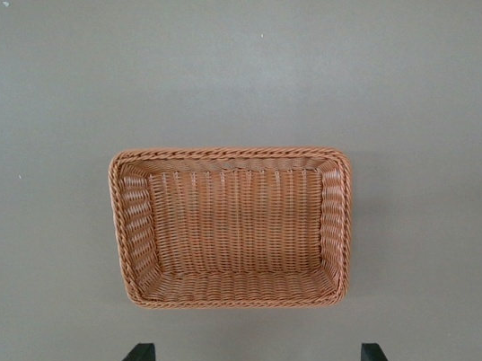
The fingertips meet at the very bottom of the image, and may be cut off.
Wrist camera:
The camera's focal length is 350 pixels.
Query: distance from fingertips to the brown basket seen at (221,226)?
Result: Around 410 mm to the brown basket.
